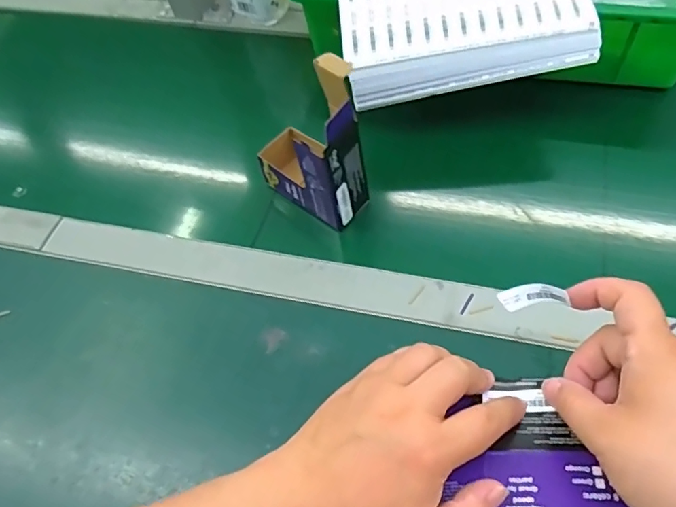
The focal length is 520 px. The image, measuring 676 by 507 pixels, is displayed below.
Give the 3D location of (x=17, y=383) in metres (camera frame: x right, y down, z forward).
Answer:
(-0.267, 0.109, 0.459)

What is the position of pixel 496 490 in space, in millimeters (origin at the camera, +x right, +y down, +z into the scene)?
(82, 120, 258)

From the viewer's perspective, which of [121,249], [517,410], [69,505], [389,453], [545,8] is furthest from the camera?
[121,249]

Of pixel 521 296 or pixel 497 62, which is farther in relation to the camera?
pixel 497 62

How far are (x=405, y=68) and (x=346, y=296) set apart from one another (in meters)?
0.203

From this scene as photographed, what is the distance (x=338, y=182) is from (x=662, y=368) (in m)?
0.266

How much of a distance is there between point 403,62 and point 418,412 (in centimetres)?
30.5

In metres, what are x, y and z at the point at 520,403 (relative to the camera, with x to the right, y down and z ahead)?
(0.106, 0.086, 0.289)

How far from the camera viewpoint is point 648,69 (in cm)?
47.8

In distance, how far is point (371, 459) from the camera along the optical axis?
0.248 m

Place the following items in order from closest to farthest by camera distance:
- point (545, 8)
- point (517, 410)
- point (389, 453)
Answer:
point (389, 453) → point (517, 410) → point (545, 8)

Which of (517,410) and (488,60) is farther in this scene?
(488,60)

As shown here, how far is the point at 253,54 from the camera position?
67.8 centimetres

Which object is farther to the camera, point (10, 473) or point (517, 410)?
point (10, 473)

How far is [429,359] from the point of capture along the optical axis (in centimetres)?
28.1

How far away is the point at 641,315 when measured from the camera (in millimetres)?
246

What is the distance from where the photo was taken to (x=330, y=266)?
0.445 meters

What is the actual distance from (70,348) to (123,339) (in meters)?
0.047

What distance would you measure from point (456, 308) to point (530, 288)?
108 millimetres

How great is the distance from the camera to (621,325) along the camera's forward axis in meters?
0.254

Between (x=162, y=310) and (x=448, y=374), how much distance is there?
299mm

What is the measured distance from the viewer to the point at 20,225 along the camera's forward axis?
1.685 ft

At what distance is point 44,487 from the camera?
15.14 inches
